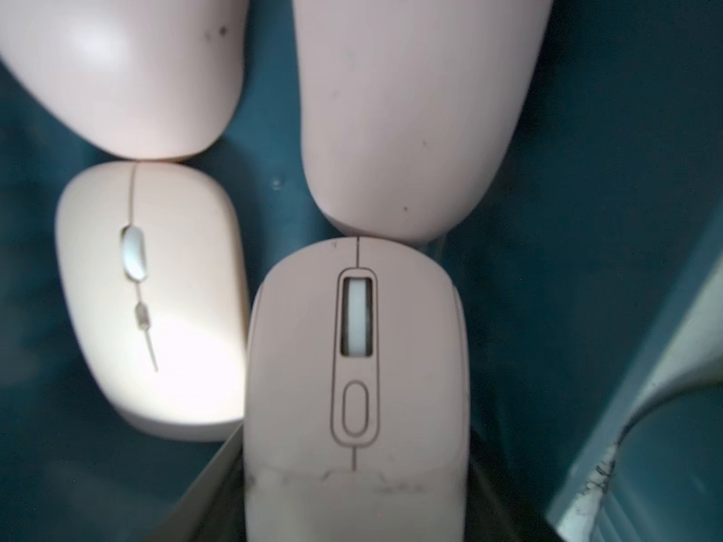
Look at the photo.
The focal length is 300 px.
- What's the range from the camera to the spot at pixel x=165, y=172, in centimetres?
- ~9 cm
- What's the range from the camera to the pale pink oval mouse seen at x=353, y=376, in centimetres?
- ~7 cm
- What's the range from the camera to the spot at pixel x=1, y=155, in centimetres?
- ~9 cm
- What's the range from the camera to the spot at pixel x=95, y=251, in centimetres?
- ~9 cm
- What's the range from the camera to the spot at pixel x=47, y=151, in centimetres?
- ~9 cm
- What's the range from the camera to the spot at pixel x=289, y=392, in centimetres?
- ~7 cm
